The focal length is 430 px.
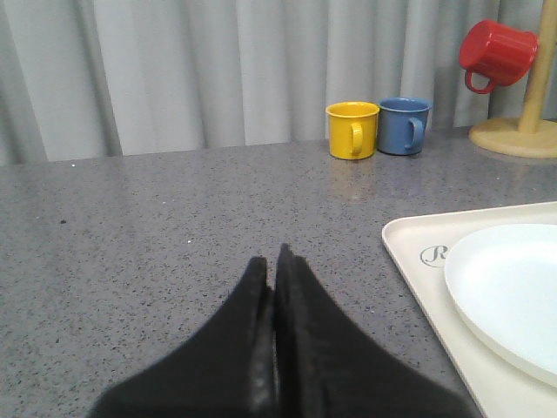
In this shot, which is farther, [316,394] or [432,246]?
[432,246]

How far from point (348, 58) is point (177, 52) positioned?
26.1 centimetres

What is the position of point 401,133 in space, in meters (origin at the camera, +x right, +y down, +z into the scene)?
(0.177, -0.081, 0.620)

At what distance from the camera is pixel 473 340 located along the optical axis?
310mm

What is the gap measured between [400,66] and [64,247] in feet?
1.812

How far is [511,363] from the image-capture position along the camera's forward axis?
27.9 centimetres

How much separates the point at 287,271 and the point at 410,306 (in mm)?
269

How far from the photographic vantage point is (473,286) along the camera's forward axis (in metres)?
0.361

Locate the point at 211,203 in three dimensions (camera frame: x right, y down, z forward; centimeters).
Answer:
(-8.5, 1.7, 53.4)

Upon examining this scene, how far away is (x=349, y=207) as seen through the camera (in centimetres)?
50.4

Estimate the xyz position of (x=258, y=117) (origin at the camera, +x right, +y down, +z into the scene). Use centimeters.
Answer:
(-3.5, -11.8, 70.1)

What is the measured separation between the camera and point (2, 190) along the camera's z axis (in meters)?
0.601

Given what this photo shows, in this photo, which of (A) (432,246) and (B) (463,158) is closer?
(A) (432,246)

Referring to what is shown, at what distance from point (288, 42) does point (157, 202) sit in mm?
319

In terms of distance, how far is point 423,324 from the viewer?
32.9 centimetres

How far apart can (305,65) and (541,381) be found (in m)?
0.532

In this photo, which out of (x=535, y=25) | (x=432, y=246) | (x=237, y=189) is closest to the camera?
(x=432, y=246)

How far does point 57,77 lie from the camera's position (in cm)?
63.4

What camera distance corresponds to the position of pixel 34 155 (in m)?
0.702

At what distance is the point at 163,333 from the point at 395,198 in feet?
1.034

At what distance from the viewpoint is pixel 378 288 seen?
0.369 m

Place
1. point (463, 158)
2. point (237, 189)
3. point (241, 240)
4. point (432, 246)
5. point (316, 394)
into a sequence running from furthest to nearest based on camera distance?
point (463, 158) → point (237, 189) → point (241, 240) → point (432, 246) → point (316, 394)
